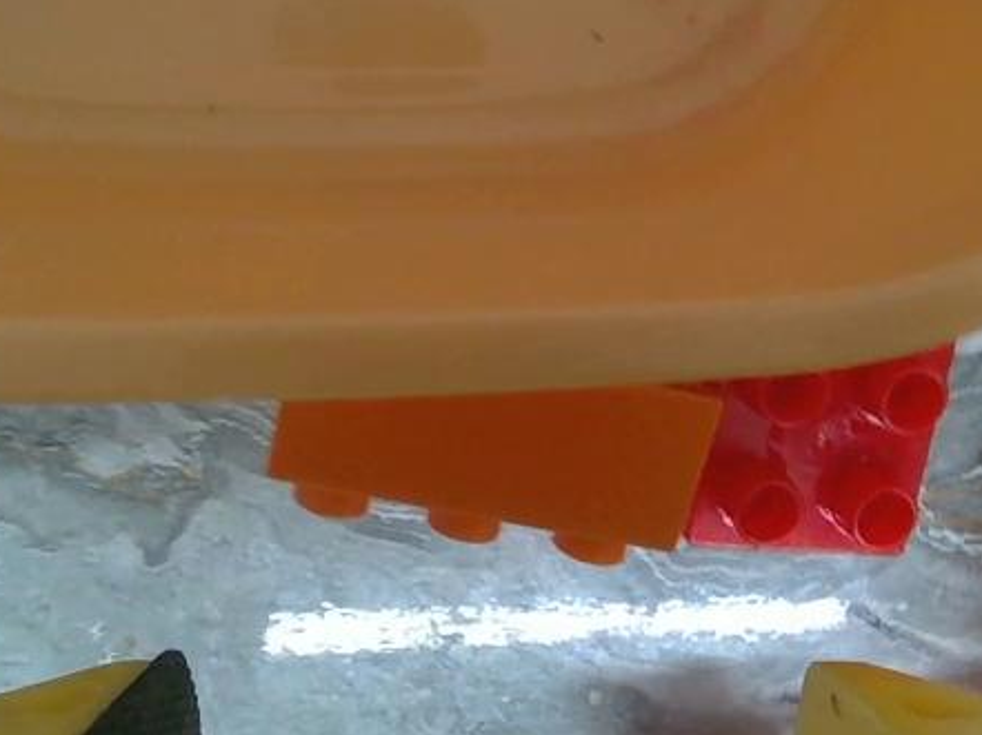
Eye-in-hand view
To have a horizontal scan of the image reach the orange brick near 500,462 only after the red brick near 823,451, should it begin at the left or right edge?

Right.

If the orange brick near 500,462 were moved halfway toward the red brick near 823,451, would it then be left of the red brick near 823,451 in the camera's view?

Yes.

